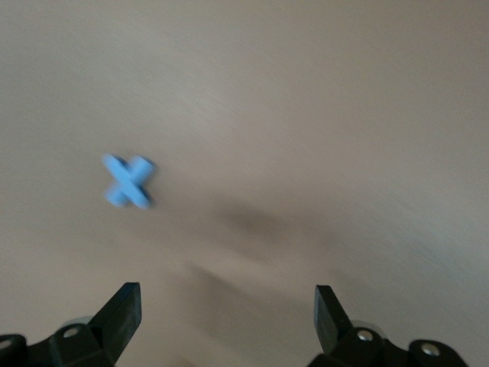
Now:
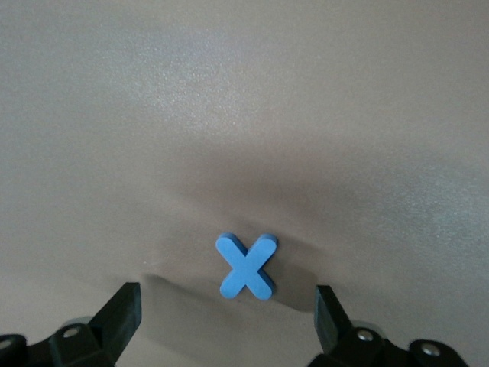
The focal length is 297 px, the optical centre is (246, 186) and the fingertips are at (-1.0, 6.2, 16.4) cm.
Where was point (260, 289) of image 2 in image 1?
[139, 199]
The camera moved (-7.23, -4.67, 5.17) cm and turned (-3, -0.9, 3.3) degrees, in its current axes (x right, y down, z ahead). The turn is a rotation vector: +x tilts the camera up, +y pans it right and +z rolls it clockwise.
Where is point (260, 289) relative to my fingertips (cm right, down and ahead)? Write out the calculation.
Match in image 1: (139, 199)
Lens distortion: small
With the camera's turn undone = (139, 199) rotated by (3, 0.9, -3.3) degrees = (145, 189)
Parallax in x = 145 - 260 = -115 px
Pixels from centre = 145 - 246 = -101 px
Depth = (focal length · move right - pixels from centre · move ahead) / parallax = (297 · (-7.23) - (-101) · 5.17) / (-115) = (-2147.31 - (-522.17)) / (-115) = -1625.14 / (-115) = 14.1 cm
Right of the camera = (x - centre x) · depth / focal length = (260 - 246) · 14.1 / 297 = 0.7 cm
Down from the camera = (y - centre y) · depth / focal length = (289 - 186) · 14.1 / 297 = 4.9 cm
From the fingertips = (right, down, depth) - fingertips = (0.7, 4.9, 14.1) - (-1.0, 6.2, 16.4) = (1.7, -1.3, -2.3) cm
Is that point where the fingertips would close? maybe
